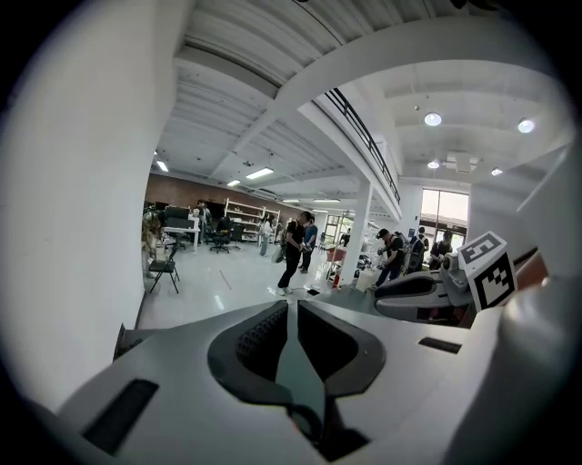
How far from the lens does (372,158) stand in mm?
2422

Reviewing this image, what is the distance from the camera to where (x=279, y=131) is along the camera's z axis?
2.030 m

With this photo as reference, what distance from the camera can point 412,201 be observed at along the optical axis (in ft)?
18.284

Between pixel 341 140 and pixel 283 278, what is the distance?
2.628 meters

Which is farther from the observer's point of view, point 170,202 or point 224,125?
point 170,202

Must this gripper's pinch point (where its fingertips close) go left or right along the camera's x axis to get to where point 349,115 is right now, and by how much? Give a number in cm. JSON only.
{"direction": "right", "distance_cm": 117.1}

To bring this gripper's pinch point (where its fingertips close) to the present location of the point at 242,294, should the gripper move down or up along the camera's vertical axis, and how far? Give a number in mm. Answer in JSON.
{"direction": "down", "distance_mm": 1056}

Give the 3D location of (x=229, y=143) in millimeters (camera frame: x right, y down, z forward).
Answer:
(-1348, -2005, 2533)

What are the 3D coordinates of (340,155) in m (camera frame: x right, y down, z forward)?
(0.814, -1.306, 2.022)

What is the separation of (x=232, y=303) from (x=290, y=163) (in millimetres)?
3327

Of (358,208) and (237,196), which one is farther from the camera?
(237,196)

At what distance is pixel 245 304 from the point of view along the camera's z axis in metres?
2.065

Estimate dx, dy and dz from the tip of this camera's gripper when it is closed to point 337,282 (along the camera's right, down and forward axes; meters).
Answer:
(1.156, 1.166, 3.132)

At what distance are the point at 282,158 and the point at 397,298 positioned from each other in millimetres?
3494

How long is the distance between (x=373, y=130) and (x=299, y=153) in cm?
314.7

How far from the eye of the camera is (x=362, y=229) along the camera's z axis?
289.9 centimetres

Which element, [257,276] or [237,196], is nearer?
[257,276]

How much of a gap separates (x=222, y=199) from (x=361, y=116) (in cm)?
591.0

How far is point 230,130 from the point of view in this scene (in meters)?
2.058

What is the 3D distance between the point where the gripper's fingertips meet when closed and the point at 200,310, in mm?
2259

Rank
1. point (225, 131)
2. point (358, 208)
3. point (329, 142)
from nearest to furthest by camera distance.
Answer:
point (329, 142) < point (225, 131) < point (358, 208)

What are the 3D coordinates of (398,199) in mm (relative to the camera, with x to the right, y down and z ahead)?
(5482, -1798, 5868)

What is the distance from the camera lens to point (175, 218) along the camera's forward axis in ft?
9.821

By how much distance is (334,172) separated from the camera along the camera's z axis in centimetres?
311.6

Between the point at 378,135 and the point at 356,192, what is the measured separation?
2290 millimetres

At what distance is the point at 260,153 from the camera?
9.728 ft

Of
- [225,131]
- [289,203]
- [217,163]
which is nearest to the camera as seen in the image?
[225,131]
